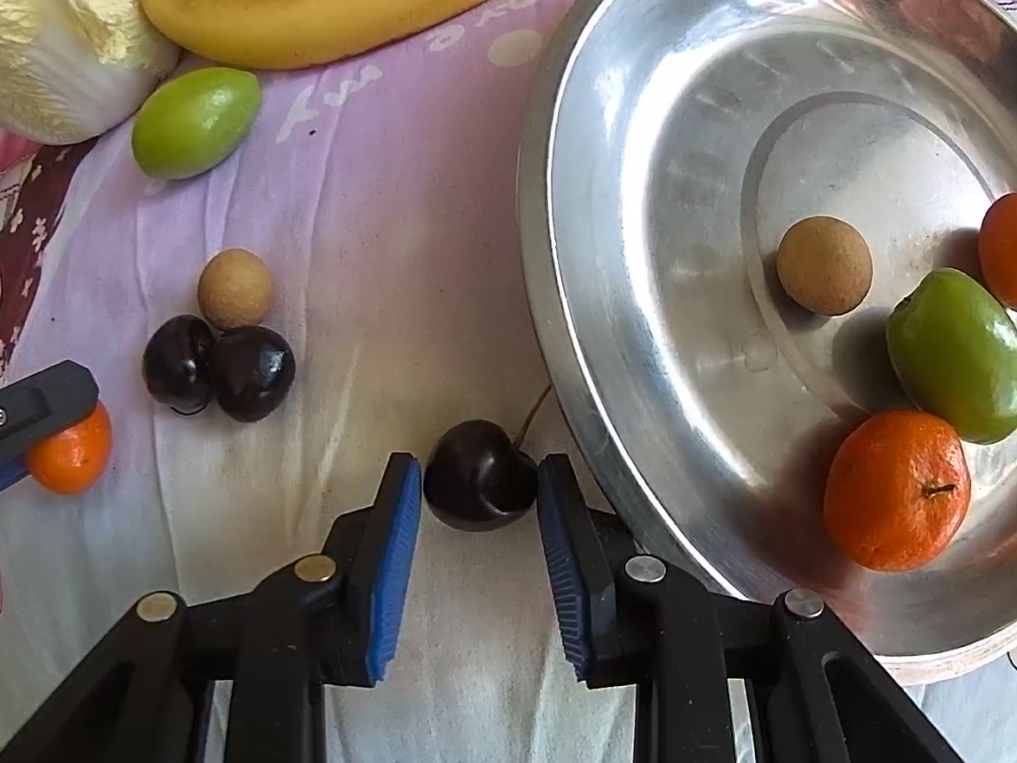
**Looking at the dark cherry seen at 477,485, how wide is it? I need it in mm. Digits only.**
25

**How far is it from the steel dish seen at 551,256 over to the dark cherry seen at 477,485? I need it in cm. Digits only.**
5.3

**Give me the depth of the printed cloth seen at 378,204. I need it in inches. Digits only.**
6.3

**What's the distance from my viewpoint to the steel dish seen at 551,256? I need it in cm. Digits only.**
11.1

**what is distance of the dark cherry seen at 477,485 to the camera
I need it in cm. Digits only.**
11.7

